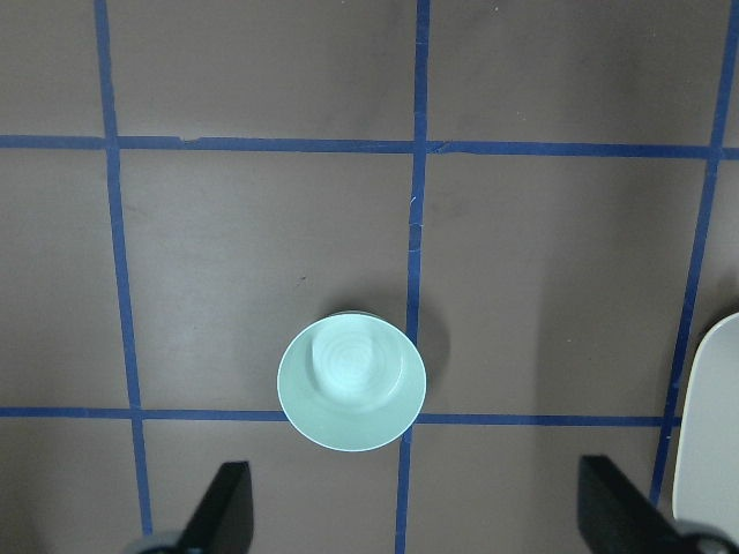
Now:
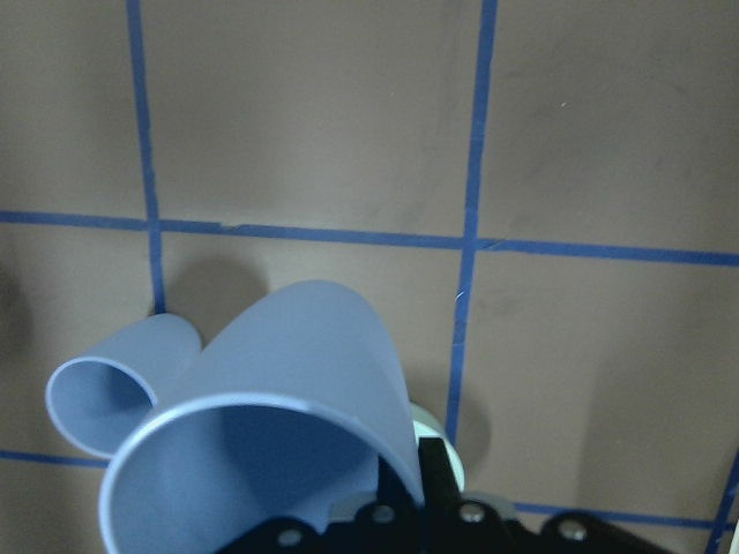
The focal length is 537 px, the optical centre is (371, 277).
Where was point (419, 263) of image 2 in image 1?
[374, 169]
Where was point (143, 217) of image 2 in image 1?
[101, 135]
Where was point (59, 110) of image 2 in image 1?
[16, 28]
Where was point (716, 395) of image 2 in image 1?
[654, 285]
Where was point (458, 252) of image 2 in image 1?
[410, 156]
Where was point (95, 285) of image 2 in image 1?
[50, 210]
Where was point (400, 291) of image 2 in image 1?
[357, 198]
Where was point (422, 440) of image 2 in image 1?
on the gripper
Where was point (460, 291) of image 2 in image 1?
[413, 196]
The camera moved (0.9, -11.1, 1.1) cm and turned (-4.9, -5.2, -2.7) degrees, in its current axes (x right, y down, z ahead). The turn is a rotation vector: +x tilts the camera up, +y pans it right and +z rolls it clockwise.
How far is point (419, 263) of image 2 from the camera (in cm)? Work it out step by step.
In image 1: (374, 169)
Lens distortion: small
With the camera's turn undone = (374, 169) rotated by (4.9, 5.2, 2.7) degrees = (430, 121)
Shift in y = 121 − 263 = -142 px
Pixels from centre = 121 − 277 = -156 px
Depth = (focal length × move down − pixels from centre × move ahead) ÷ shift = (537 × (-11.1) − (-156) × 1.1) ÷ (-142) = (-5960.7 − (-171.6)) ÷ (-142) = -5789.1 ÷ (-142) = 40.8 cm
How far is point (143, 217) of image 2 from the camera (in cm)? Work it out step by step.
In image 1: (101, 135)
Lens distortion: small
With the camera's turn undone = (101, 135) rotated by (4.9, 5.2, 2.7) degrees = (161, 80)
Shift in y = 80 − 217 = -137 px
Pixels from centre = 80 − 277 = -197 px
Depth = (focal length × move down − pixels from centre × move ahead) ÷ shift = (537 × (-11.1) − (-197) × 1.1) ÷ (-137) = (-5960.7 − (-216.7)) ÷ (-137) = -5744 ÷ (-137) = 41.9 cm
